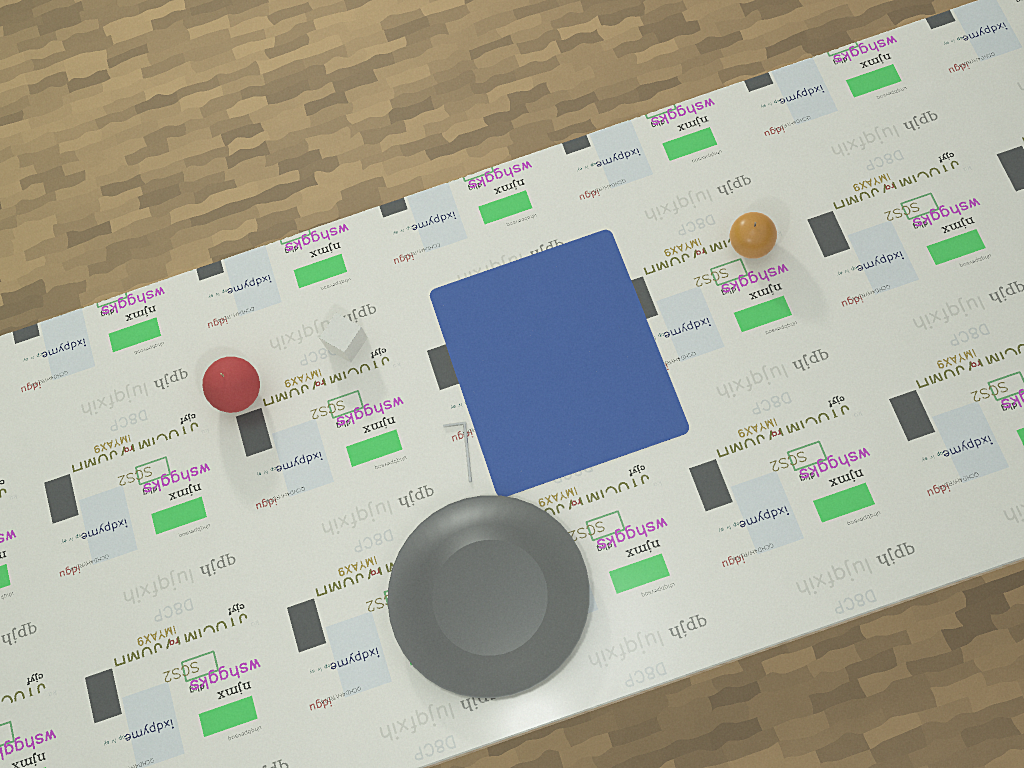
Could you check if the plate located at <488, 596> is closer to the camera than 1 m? nope
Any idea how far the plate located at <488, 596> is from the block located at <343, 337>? about 0.41 m
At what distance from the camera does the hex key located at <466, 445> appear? about 1.82 m
